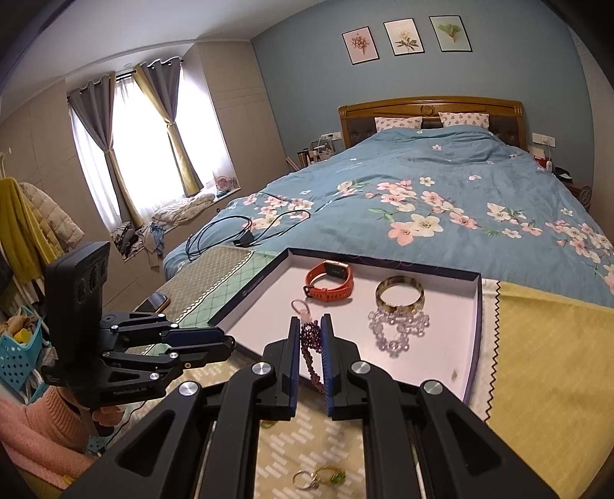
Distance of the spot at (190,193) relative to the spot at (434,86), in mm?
My estimate is 2685 mm.

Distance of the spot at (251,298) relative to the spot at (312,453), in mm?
My estimate is 234 mm.

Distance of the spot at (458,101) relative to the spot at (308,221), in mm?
My estimate is 1879 mm.

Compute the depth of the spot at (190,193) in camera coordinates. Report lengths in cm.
Its depth is about 228.5 cm.

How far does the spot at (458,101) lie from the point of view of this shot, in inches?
Roughly 51.3 in.

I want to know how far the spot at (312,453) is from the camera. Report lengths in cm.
The depth is 15.4 cm.

